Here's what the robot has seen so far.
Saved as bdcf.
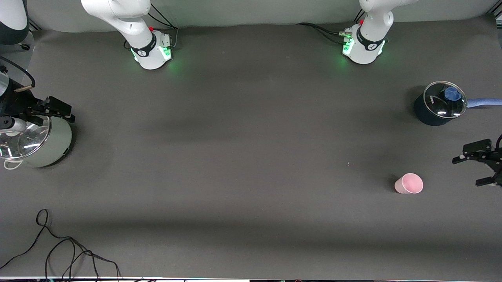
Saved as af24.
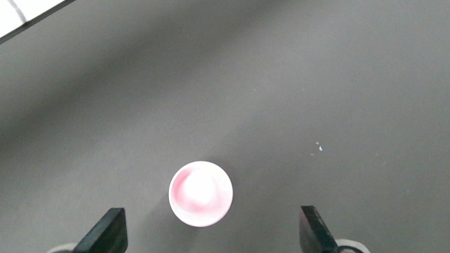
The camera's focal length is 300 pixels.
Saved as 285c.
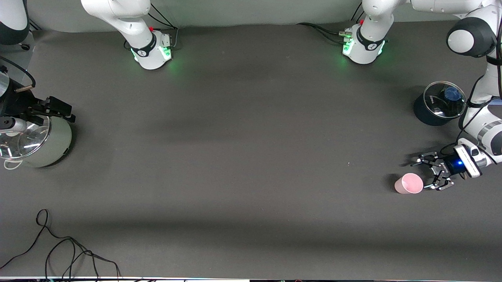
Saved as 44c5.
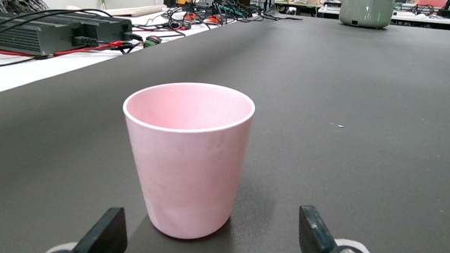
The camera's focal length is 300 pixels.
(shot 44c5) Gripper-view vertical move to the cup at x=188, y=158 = up
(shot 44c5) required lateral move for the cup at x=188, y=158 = left
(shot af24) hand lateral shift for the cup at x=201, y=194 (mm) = left: 28
